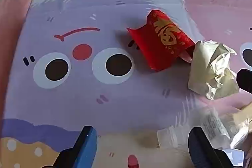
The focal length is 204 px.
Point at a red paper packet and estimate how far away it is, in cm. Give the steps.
Pixel: (161, 45)
Opposite edges: (143, 56), (180, 29)
Size in the image = √((180 − 143)² + (56 − 29)²) = 46 px
Real size ≈ 7.1 cm
Distance from the camera = focal length × real size ÷ size in the image = 204 × 7.1 ÷ 46 = 31.5 cm
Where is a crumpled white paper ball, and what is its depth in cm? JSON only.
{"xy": [213, 70], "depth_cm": 23.7}
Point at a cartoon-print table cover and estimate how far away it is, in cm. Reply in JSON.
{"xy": [53, 120], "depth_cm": 27.2}
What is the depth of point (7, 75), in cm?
43.7
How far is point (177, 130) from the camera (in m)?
0.28
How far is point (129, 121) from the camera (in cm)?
28.0
